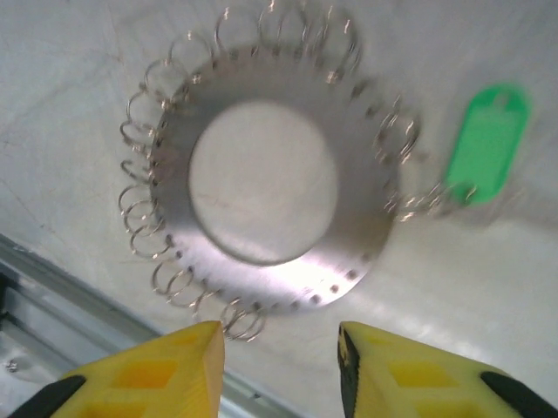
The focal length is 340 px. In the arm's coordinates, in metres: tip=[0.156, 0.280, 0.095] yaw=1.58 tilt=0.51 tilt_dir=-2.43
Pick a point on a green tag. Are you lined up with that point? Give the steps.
Green tag: pixel (486, 144)
Spot straight below the gripper: (337, 268)
Offset right in the image ≈ 0.063 m
Offset up in the image ≈ 0.057 m
Image right, in the arm's axes = (cos(yaw), sin(yaw)) = (cos(1.58), sin(1.58)) = (-0.009, 1.000)
Image up, in the arm's axes = (-sin(yaw), cos(yaw)) = (-1.000, -0.009)
Move = offset right × image right + offset up × image up = 0.063 × (-0.009, 1.000) + 0.057 × (-1.000, -0.009) = (-0.058, 0.062) m
Target = tip + move = (0.156, 0.280) + (-0.058, 0.062) = (0.098, 0.342) m
Distance to move = √((-0.058)² + 0.062²) = 0.085 m
Lined up (within 0.02 m)? 0.085 ≥ 0.02, so no
